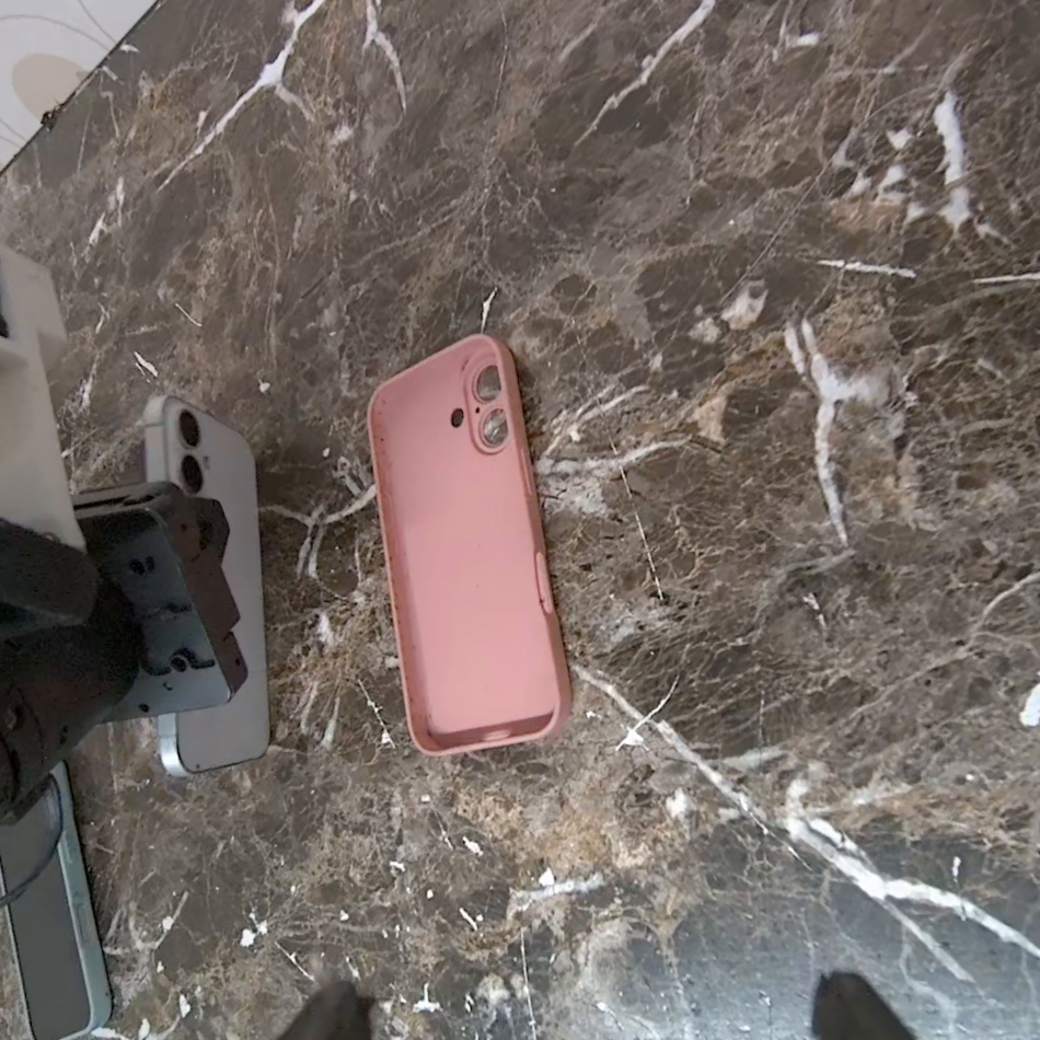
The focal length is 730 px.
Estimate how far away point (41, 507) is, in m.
0.212
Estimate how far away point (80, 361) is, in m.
0.446
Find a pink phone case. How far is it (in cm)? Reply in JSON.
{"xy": [481, 651], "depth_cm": 29.4}
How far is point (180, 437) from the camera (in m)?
0.303
